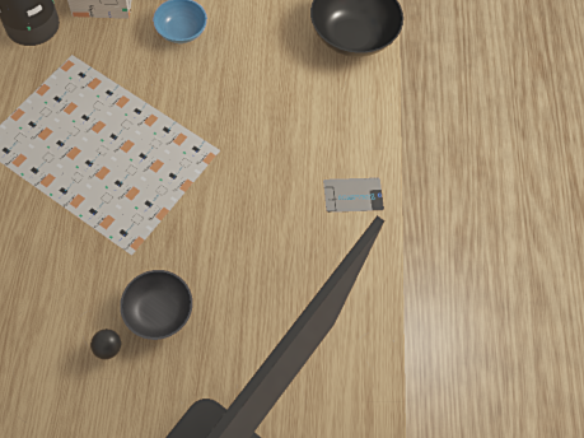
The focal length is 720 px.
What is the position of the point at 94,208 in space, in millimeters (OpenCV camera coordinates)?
(-287, -16, 1038)

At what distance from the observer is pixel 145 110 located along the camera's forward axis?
1111 mm

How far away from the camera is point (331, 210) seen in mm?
1065

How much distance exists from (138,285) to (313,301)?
1.525ft

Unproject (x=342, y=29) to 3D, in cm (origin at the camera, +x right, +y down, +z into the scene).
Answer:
(8.4, -31.5, 119.7)

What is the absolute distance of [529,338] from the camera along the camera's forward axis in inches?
65.13

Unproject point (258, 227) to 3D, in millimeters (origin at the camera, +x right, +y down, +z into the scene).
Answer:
(-48, 12, 1046)

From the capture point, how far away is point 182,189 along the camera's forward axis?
1061 mm

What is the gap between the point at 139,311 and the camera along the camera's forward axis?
0.978m

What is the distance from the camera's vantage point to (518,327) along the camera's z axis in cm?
166.2

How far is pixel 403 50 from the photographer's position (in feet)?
6.405

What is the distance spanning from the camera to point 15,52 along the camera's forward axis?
1.135 metres

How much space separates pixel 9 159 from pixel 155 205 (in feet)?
0.766

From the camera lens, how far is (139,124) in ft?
3.608
